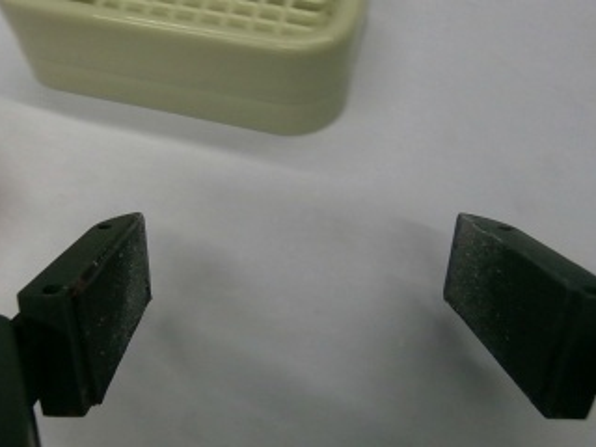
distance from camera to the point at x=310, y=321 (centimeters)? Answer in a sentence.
From where the picture was taken, the point at x=310, y=321 is about 10.8 cm away.

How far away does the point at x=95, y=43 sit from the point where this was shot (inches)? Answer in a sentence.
The camera sees the point at x=95, y=43 at a depth of 4.7 in.

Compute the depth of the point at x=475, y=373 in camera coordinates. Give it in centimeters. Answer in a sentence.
In camera coordinates, the point at x=475, y=373 has a depth of 10.4 cm.

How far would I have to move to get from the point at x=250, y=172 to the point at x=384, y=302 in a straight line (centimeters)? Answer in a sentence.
A string stretched from the point at x=250, y=172 to the point at x=384, y=302 would measure 5.7 cm.

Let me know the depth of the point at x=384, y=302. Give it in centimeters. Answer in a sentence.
The point at x=384, y=302 appears at a camera distance of 11.1 cm.

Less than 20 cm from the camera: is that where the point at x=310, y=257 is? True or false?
True.

